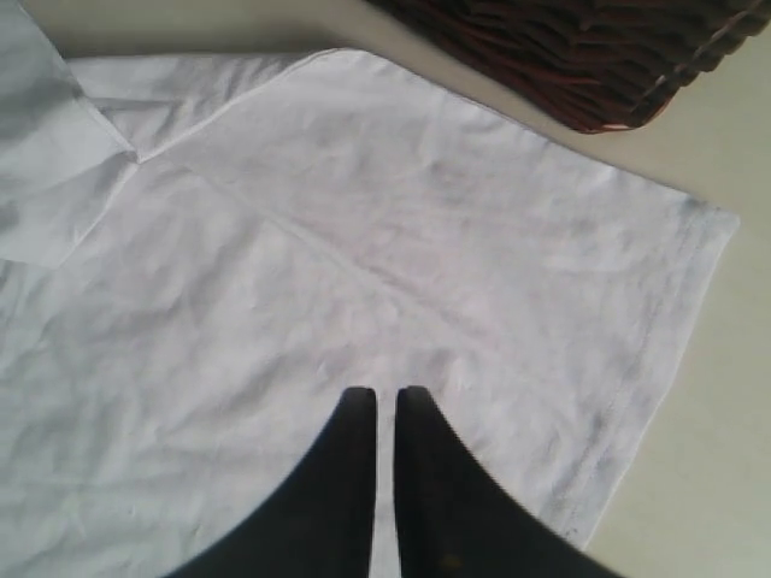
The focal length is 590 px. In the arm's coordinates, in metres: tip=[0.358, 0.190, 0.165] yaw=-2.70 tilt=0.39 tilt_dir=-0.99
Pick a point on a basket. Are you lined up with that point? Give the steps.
Basket: pixel (580, 47)
Spot straight below the gripper: (400, 341)
Gap right in the picture ≈ 0.072 m
Gap up in the picture ≈ 0.127 m
Picture right, in the arm's axes = (cos(yaw), sin(yaw)) = (cos(-2.70), sin(-2.70)) = (-0.904, -0.427)
Picture up, in the arm's axes = (-sin(yaw), cos(yaw)) = (0.427, -0.904)
Move = gap right * picture right + gap up * picture up = 0.072 * (-0.904, -0.427) + 0.127 * (0.427, -0.904) = (-0.011, -0.146) m
Goal = tip + move = (0.358, 0.190) + (-0.011, -0.146) = (0.347, 0.044) m
Length of the move = sqrt((-0.011)^2 + (-0.146)^2) = 0.146 m
Lined up (within 0.02 m)? 0.146 >= 0.02, so no
